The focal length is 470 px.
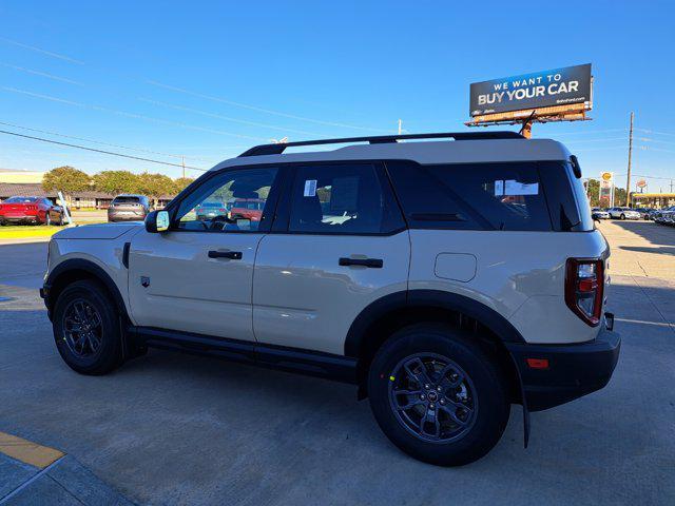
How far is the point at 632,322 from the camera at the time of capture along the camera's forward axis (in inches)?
247

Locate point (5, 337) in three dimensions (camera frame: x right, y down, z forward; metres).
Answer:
(-3.71, 0.95, 5.29)

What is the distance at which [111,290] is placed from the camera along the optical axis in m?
4.00

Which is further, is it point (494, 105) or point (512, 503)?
point (494, 105)

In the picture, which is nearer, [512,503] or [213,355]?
[512,503]

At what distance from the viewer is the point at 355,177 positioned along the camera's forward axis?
3182mm

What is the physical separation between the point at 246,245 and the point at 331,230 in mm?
656

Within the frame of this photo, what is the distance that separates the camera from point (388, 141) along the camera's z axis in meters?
3.17

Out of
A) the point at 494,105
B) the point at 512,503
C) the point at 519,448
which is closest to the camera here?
the point at 512,503

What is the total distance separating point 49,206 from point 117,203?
798cm

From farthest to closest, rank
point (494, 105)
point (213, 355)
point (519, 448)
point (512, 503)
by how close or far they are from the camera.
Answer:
point (494, 105) → point (213, 355) → point (519, 448) → point (512, 503)

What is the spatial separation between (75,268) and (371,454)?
3000 millimetres

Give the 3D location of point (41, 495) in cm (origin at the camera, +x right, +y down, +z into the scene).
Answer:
(-152, 125, 242)

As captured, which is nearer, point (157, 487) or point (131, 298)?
point (157, 487)

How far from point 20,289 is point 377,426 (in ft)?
24.7

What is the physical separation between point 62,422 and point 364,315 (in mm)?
2238

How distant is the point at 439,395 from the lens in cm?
281

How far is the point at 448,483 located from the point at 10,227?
28905mm

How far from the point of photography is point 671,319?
21.0ft

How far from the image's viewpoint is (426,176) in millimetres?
2918

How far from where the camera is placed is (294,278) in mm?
3129

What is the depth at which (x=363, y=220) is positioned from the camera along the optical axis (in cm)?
305

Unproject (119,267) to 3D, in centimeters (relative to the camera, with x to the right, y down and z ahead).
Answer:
(-182, 12, 394)
